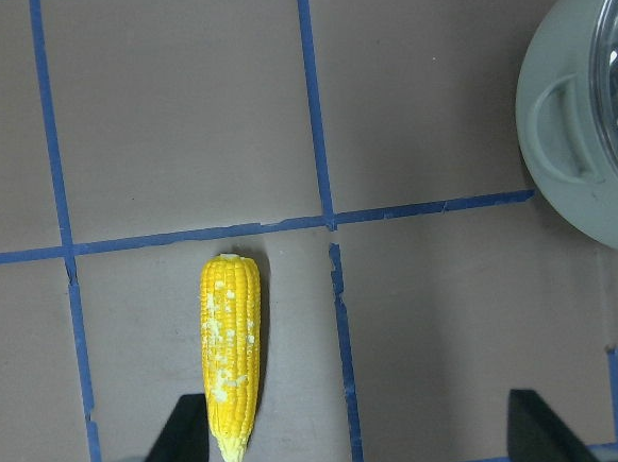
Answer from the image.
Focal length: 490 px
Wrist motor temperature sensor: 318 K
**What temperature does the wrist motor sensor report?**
The wrist motor sensor reports 318 K.

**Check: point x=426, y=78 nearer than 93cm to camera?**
Yes.

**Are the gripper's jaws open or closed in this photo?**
The gripper is open.

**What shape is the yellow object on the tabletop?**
It is long and narrow, tapering towards one end.

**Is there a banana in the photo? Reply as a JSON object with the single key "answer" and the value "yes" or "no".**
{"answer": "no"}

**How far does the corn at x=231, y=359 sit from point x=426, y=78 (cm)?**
29.4cm.

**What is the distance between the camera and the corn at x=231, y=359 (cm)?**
40.3cm.

